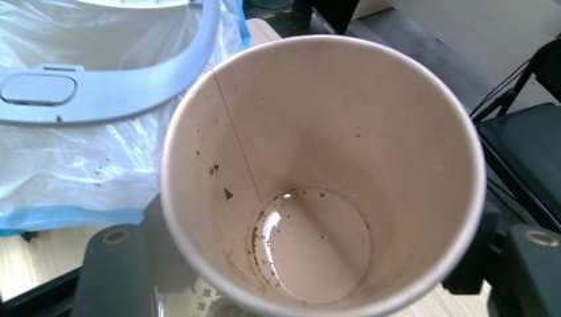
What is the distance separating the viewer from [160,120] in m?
0.188

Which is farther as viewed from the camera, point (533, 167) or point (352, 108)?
point (533, 167)

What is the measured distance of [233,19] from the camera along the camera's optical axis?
0.855 ft

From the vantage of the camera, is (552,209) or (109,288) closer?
(109,288)

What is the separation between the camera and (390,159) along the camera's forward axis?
0.103 meters

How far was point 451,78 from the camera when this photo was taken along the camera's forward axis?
5.409 ft

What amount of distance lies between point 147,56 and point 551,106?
3.999ft

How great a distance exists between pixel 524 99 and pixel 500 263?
60.80 inches

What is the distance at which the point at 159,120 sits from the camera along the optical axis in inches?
7.34

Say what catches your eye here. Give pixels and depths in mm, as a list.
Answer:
- paper cup (324,172): 152 mm

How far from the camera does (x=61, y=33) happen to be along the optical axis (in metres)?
0.282

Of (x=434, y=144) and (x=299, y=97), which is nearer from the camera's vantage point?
(x=434, y=144)

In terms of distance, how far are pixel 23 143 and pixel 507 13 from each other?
1602 millimetres

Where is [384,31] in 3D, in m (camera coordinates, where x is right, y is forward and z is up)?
(0.671, 1.840, 0.819)

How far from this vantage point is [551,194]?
30.00 inches

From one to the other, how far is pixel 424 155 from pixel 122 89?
17.4 cm

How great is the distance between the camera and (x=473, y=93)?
159.7 centimetres

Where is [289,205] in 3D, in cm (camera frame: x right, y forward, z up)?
(0.5, 16.1, -2.7)
